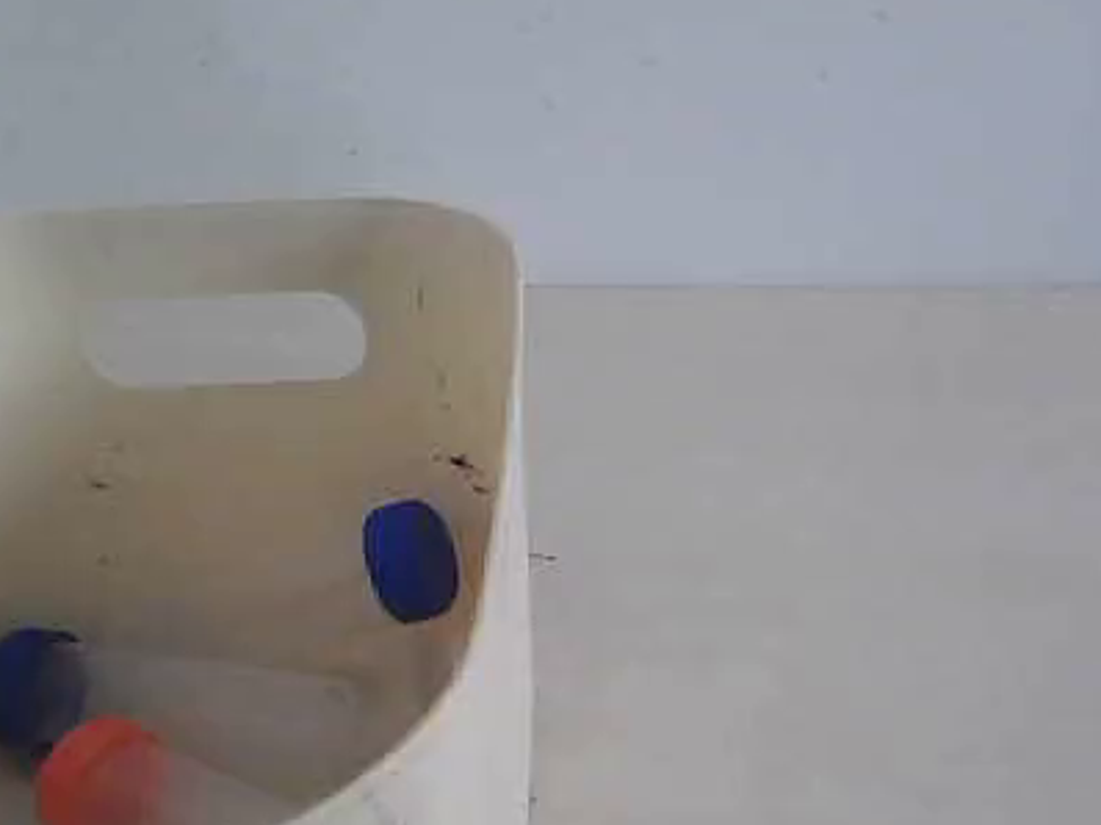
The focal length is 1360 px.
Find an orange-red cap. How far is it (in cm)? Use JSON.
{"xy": [100, 782], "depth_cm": 36.0}
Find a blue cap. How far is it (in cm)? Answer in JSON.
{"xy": [26, 687], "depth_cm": 39.0}
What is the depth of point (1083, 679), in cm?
43.4
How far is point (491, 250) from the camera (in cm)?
36.2
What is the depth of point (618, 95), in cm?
63.9
